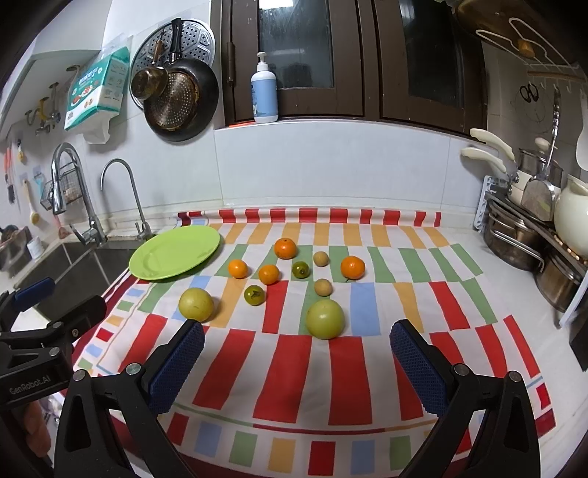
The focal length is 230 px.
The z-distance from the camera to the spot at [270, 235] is 50.8 cm.
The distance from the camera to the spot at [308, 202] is 55.5 cm.
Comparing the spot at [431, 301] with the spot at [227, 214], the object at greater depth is the spot at [227, 214].
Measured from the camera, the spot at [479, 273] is 32.9 cm away.
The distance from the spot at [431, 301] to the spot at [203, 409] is 34.7 cm.
